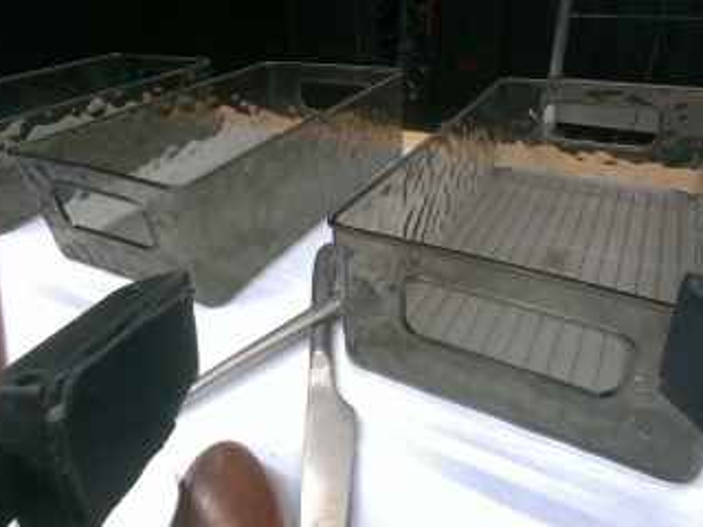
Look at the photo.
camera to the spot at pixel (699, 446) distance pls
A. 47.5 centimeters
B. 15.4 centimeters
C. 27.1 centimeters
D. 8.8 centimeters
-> B. 15.4 centimeters
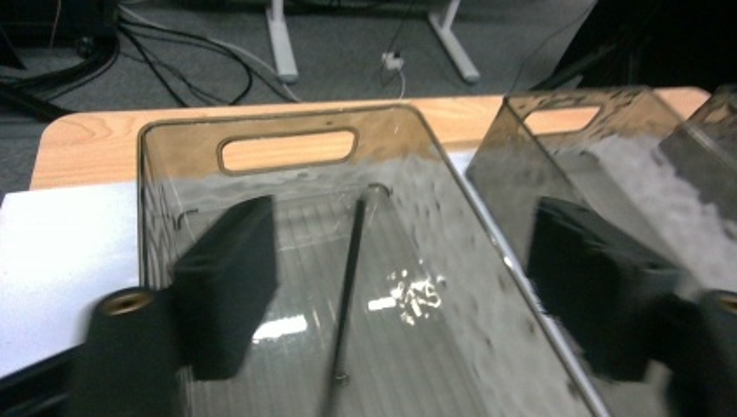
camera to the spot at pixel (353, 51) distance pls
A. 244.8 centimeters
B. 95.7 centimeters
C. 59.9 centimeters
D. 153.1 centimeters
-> D. 153.1 centimeters
